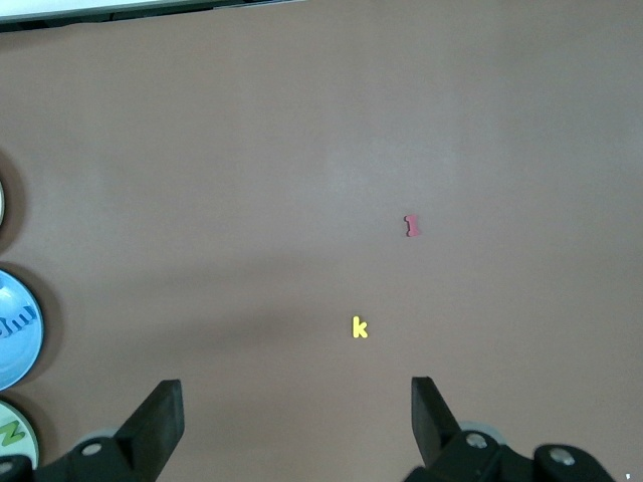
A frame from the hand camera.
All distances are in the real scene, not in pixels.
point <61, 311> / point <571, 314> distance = 79.5 centimeters
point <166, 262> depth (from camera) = 59.1 centimeters
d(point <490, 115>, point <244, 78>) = 37.3 centimeters
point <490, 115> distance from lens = 58.4 centimeters
